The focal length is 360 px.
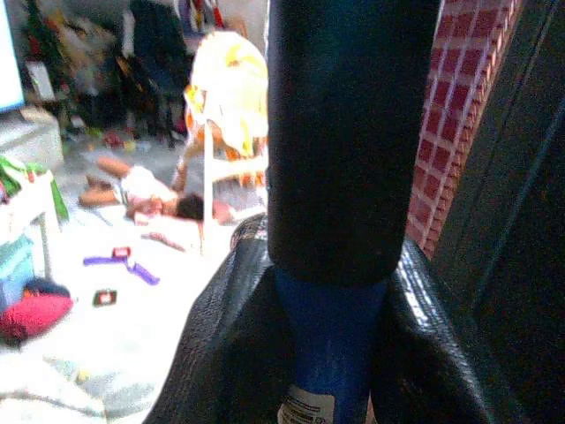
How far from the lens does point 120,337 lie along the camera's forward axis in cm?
107.7

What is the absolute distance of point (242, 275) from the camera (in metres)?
0.065

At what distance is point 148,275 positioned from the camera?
1334mm

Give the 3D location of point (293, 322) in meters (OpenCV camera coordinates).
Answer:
(0.002, 0.021, 0.064)

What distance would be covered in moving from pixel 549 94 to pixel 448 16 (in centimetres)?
20.4

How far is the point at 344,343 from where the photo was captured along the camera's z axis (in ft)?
0.208

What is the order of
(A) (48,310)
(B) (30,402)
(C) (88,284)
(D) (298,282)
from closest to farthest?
(D) (298,282)
(B) (30,402)
(A) (48,310)
(C) (88,284)

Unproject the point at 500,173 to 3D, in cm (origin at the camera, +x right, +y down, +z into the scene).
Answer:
(34.8, -5.5, 57.7)

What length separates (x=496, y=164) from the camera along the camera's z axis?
0.569 metres

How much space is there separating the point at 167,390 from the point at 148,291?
4.371 ft

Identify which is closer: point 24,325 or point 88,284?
point 24,325

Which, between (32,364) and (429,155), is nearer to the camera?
(429,155)

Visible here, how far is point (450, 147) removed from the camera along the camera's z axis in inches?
22.83

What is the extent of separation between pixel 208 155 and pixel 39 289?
776 millimetres

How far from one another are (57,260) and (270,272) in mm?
1382

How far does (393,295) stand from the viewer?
0.063 meters

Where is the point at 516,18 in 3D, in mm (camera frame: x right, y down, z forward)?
(308, -251, 478)

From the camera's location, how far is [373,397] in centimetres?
7.0

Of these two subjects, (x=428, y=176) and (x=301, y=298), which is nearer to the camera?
(x=301, y=298)

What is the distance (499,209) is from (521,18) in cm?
29.1

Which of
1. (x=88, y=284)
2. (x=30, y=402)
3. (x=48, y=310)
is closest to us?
(x=30, y=402)

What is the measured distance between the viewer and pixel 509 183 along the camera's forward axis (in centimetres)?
58.7

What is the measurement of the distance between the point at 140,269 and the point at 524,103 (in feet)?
4.217
